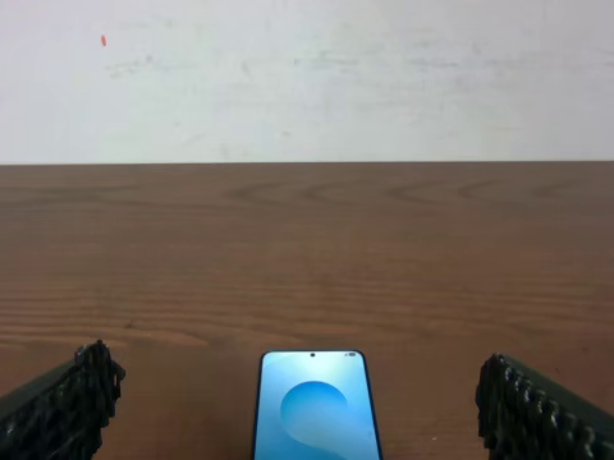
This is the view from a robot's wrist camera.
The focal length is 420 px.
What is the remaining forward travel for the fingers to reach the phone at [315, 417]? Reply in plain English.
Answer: The along-axis distance from the fingertips to the phone at [315, 417] works out to 11.0 cm.
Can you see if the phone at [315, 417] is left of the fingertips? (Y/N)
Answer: N
